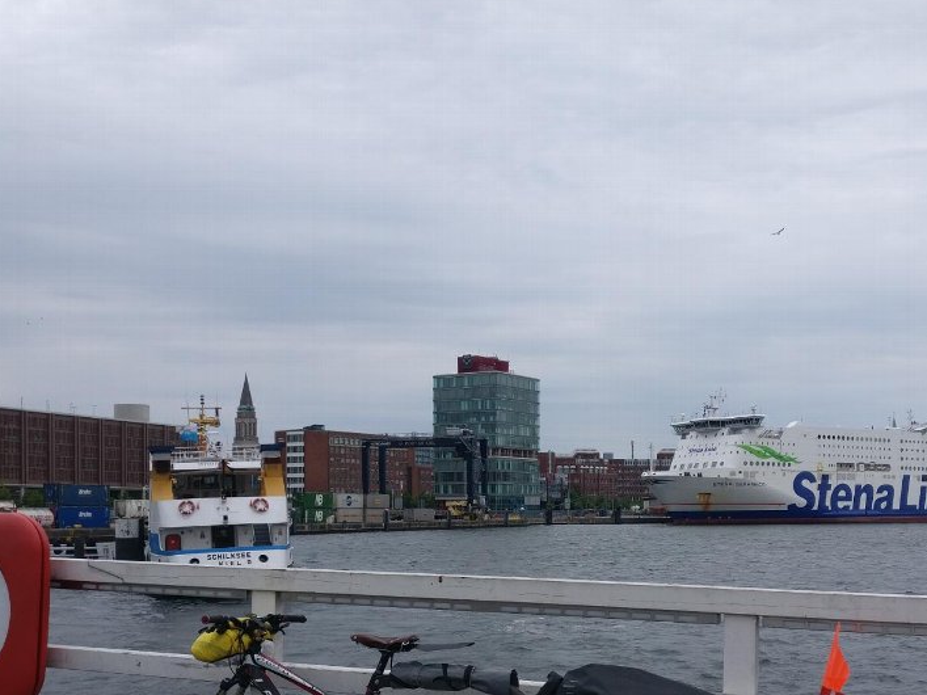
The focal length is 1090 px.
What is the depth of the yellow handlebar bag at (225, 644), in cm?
393.2
